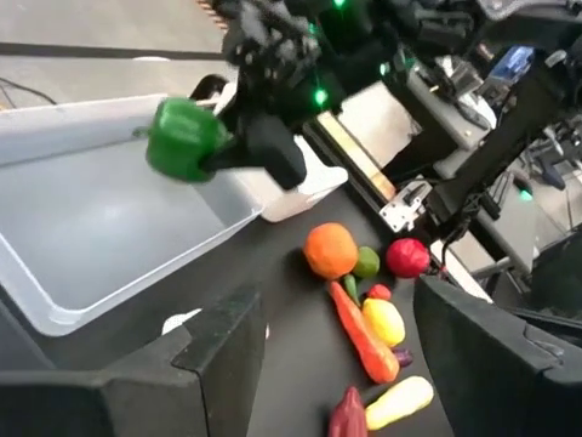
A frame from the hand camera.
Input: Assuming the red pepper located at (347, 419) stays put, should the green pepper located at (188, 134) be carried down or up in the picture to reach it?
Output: down
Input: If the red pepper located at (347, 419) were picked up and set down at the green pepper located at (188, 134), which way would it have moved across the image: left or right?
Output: left
